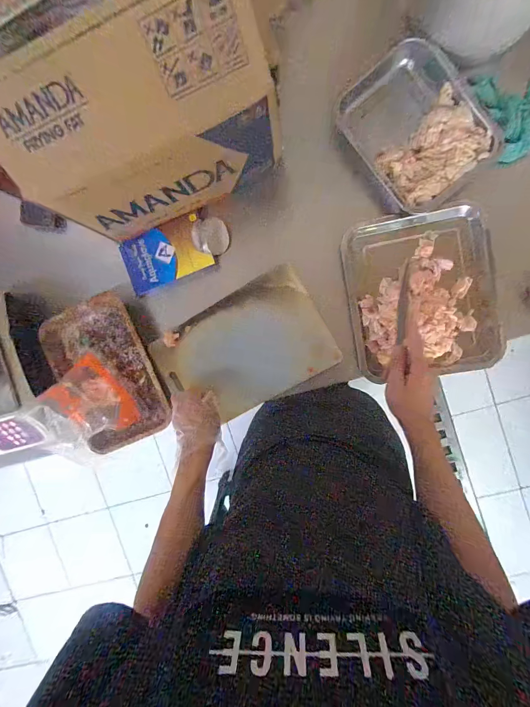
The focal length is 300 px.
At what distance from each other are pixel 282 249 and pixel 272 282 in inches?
3.29

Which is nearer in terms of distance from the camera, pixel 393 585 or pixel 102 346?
pixel 393 585

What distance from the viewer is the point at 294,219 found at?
61.3 cm

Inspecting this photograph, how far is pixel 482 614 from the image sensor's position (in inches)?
11.86

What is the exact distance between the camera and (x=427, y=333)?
51.0 centimetres

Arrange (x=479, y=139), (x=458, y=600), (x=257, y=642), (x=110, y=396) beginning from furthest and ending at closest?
(x=110, y=396) > (x=479, y=139) > (x=458, y=600) > (x=257, y=642)

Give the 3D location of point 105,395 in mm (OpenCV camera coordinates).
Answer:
(-341, 91, 643)

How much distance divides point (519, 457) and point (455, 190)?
1.472 metres

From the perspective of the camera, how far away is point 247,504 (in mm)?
444

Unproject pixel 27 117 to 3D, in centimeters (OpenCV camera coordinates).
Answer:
(-29.2, -29.0, 36.9)

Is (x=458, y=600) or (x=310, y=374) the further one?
(x=310, y=374)

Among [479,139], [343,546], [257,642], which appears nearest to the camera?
[257,642]

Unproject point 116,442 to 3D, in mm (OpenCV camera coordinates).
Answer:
(-322, 193, 654)

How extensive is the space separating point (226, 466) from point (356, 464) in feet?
0.724

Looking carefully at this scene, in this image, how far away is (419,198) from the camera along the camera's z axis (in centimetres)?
53.0

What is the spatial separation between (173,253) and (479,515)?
1.637 meters

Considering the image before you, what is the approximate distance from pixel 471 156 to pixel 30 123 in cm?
65.4

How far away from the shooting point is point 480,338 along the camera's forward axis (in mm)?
549

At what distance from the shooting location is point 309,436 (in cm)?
49.8

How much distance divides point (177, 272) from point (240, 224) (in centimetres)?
15.9

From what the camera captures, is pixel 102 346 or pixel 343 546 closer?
pixel 343 546

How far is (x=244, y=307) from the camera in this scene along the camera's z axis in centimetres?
62.8

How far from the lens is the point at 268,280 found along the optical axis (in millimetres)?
609
